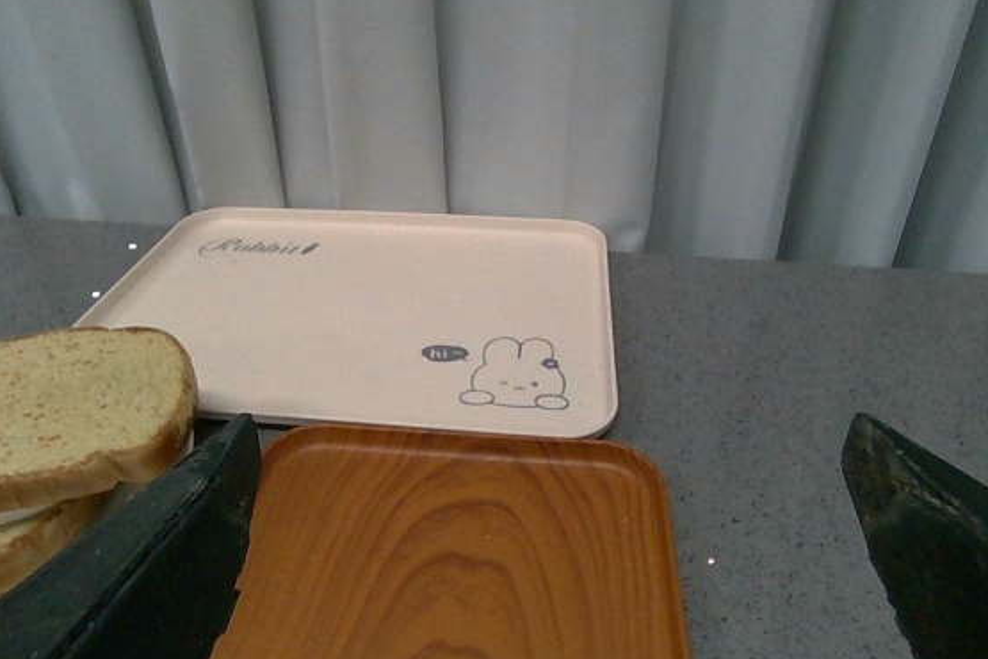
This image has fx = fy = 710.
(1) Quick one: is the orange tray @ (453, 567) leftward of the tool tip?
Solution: yes
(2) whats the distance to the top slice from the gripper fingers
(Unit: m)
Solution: 0.317 metres
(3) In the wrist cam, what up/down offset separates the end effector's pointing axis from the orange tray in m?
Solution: 0.228 metres down
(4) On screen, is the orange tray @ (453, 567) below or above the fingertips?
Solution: below
